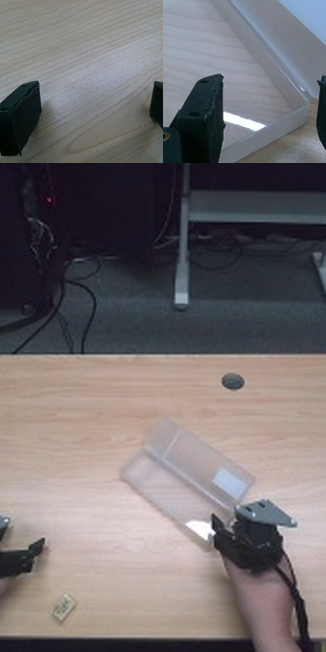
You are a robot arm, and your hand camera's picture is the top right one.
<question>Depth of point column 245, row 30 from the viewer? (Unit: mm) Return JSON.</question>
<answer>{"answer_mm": 160}</answer>
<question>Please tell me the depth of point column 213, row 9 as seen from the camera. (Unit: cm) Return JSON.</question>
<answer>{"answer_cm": 18.8}</answer>
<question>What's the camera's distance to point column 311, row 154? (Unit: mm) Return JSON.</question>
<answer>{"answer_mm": 120}</answer>
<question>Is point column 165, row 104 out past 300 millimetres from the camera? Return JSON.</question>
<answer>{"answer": false}</answer>
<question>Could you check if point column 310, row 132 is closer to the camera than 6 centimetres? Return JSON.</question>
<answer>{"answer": false}</answer>
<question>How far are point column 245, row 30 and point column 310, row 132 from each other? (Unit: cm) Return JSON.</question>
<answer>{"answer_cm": 7.5}</answer>
